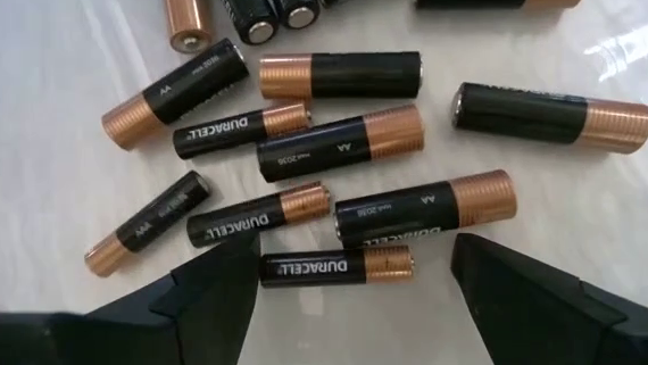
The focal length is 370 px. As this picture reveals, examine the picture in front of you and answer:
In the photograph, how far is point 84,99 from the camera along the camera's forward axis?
0.127 meters

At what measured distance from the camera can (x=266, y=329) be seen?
0.360ft

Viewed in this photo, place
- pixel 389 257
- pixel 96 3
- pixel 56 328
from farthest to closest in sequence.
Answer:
1. pixel 96 3
2. pixel 389 257
3. pixel 56 328

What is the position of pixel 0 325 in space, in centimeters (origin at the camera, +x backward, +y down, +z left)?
(-3.5, 1.4, 3.2)

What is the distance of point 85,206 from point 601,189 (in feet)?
0.530

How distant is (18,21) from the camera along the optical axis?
0.443 ft

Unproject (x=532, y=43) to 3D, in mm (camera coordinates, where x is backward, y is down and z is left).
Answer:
(-116, -43, -65)

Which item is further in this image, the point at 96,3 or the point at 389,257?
the point at 96,3

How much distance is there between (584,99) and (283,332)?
107mm

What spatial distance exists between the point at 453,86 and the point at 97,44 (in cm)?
12.5

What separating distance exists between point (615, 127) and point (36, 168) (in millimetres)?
179

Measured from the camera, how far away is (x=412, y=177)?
0.370ft

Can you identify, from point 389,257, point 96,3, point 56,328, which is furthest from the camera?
point 96,3

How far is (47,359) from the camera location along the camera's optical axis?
36 mm

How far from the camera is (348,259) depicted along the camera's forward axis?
10.3 cm

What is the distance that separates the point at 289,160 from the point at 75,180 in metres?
0.077

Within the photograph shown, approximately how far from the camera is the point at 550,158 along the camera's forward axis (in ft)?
0.361

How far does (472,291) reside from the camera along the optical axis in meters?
0.096

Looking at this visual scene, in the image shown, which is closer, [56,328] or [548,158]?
[56,328]

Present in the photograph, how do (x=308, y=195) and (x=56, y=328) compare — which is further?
(x=308, y=195)

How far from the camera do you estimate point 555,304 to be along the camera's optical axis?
6.6 centimetres

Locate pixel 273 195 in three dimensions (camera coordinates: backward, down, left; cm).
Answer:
(-11.0, 0.4, 1.5)

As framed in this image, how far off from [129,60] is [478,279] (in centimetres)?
13.2
